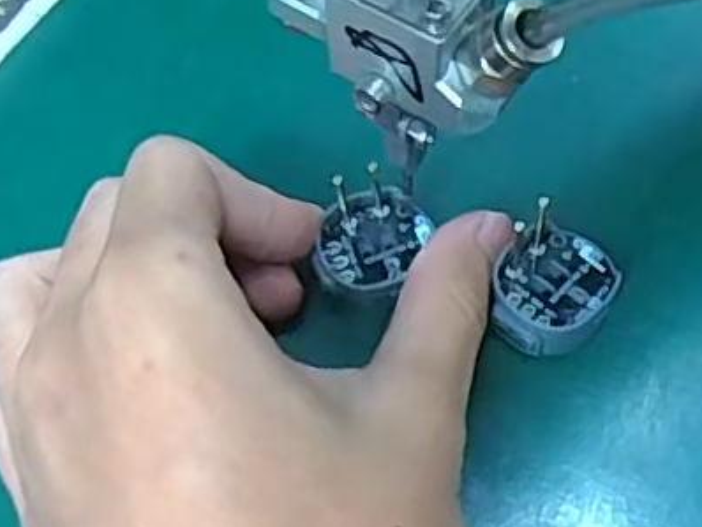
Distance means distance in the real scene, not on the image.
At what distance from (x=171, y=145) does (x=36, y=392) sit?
0.181 feet

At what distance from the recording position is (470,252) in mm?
220

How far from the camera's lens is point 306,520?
15.9cm

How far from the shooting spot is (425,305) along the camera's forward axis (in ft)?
0.678

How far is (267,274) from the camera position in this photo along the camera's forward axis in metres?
0.224

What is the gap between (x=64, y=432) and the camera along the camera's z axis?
0.570 ft

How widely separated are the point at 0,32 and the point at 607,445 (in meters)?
0.193

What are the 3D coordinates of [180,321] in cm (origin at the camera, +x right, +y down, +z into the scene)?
(-2.7, 0.9, 16.7)

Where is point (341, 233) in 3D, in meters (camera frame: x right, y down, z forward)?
(-0.002, -0.007, 0.233)

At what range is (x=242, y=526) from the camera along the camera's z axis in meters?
0.156

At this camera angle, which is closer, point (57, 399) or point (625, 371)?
point (57, 399)

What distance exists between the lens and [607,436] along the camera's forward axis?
0.702 feet

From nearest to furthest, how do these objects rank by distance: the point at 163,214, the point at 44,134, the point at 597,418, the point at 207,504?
1. the point at 207,504
2. the point at 163,214
3. the point at 597,418
4. the point at 44,134

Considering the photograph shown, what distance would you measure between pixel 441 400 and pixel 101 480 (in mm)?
62

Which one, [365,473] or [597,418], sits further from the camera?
[597,418]

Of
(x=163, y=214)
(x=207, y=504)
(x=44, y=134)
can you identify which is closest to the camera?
(x=207, y=504)

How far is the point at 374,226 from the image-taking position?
23.4 cm

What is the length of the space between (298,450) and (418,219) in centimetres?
8.2

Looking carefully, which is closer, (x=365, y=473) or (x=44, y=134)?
(x=365, y=473)

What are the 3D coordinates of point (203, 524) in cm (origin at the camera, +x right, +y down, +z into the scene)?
(-2.2, 3.9, 15.6)

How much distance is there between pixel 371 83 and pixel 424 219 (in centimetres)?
5.9

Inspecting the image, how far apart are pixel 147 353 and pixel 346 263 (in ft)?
0.242

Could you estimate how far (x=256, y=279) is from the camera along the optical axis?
224 mm
